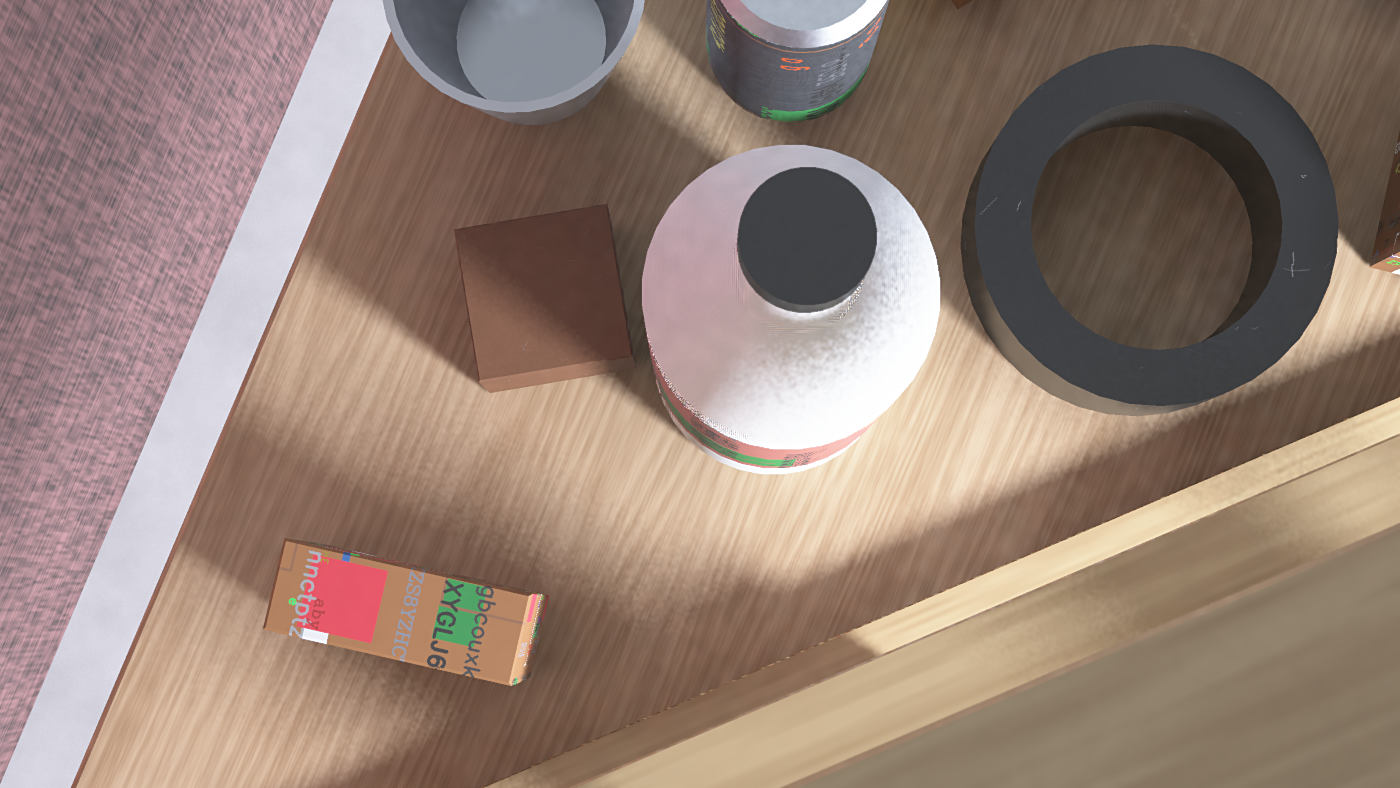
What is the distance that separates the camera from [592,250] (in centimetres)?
88.3

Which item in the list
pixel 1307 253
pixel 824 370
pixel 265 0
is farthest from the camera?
pixel 265 0

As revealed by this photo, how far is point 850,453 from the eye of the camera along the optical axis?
36.43 inches

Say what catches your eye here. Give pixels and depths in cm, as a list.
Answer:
- bottle (787, 306): 63.4 cm

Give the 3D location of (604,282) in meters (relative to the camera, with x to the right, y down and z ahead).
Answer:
(-0.029, -0.034, 0.882)

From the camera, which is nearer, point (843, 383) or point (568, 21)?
point (843, 383)

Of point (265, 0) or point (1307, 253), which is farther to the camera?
point (265, 0)

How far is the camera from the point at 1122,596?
25.23 inches

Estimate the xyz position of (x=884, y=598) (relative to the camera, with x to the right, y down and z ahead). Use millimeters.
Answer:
(58, 65, 922)

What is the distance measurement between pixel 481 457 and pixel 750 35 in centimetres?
18.7

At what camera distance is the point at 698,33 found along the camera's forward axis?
935mm

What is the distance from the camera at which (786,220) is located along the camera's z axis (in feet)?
2.059

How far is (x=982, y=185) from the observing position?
0.883 meters

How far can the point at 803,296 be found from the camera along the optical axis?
2.055 ft

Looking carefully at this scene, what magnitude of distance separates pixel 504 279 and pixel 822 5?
0.469 ft

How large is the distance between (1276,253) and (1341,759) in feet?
1.742

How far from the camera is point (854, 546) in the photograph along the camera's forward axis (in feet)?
3.029

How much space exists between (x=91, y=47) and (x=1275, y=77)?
64.5 centimetres
